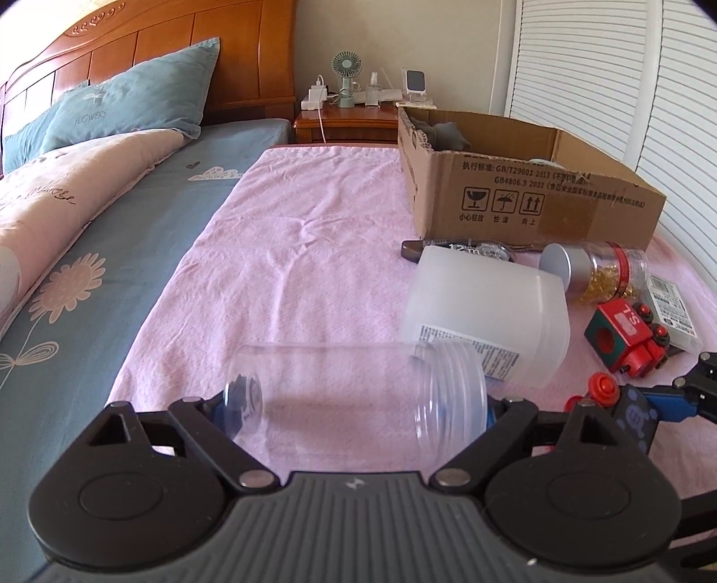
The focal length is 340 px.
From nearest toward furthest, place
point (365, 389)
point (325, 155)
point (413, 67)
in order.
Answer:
point (365, 389)
point (325, 155)
point (413, 67)

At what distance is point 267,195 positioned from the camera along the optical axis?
33.0 cm

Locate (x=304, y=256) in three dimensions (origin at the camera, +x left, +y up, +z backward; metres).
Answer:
(0.037, 0.034, -0.246)

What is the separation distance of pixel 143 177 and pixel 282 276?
65.2cm

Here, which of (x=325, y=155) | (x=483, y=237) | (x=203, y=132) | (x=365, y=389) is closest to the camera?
(x=365, y=389)

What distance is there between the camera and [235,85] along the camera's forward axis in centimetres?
91.0

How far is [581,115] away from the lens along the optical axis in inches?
26.43

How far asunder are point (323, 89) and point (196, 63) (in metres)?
0.438

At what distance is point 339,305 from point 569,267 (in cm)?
15.2

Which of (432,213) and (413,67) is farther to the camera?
(413,67)

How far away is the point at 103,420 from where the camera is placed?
0.072 metres

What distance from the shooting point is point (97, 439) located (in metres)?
0.065

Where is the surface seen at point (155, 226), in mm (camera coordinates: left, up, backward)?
(316, 119, -454)

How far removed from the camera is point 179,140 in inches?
29.20

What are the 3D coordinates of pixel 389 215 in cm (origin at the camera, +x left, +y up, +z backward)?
(-3.1, 7.6, -29.0)

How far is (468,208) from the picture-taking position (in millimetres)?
231

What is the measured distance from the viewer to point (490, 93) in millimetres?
1110

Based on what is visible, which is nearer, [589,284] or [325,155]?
[589,284]

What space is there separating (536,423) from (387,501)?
0.178ft

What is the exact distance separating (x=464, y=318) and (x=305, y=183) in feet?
0.863

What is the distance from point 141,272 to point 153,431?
366mm

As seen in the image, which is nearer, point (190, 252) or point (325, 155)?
point (190, 252)

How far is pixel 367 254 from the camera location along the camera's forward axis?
24.8 cm
